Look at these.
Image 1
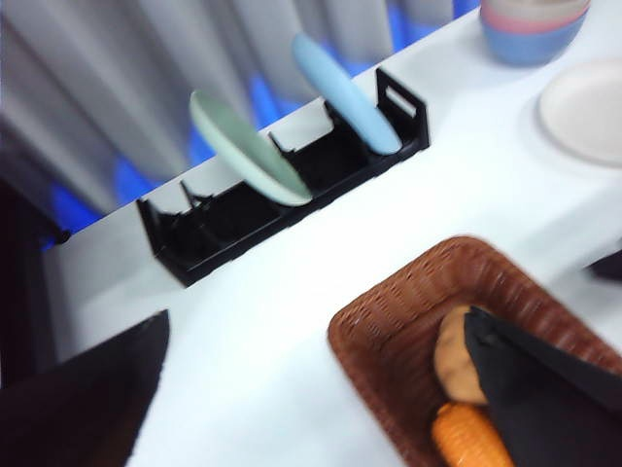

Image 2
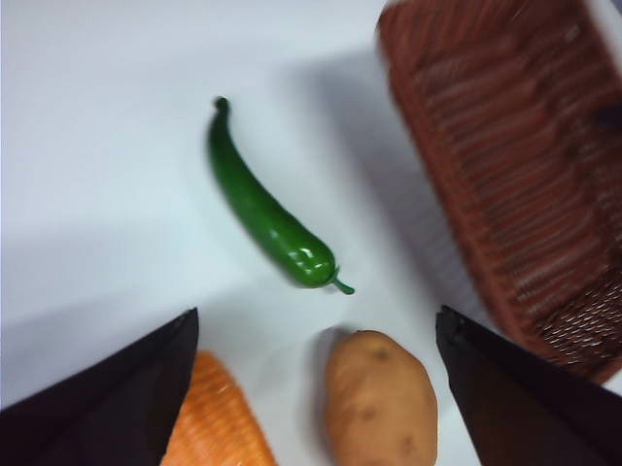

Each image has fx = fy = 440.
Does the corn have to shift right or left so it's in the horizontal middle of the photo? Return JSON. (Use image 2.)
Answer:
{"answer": "right"}
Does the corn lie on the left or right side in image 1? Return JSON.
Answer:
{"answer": "right"}
